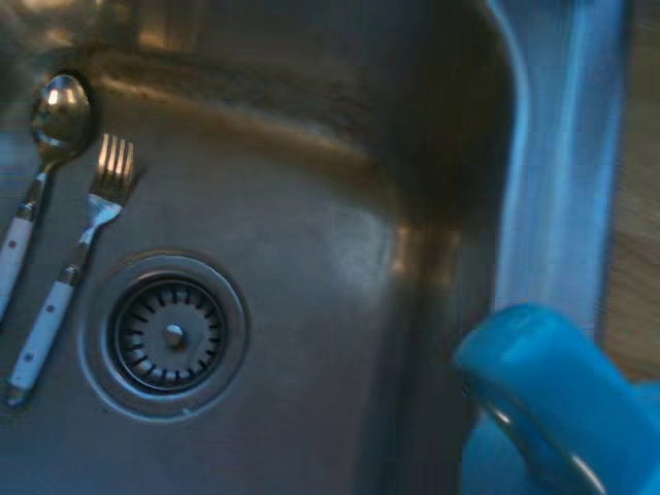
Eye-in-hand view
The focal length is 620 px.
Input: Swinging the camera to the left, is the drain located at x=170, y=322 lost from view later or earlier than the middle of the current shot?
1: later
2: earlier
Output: 1
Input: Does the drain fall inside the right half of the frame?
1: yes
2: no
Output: 2
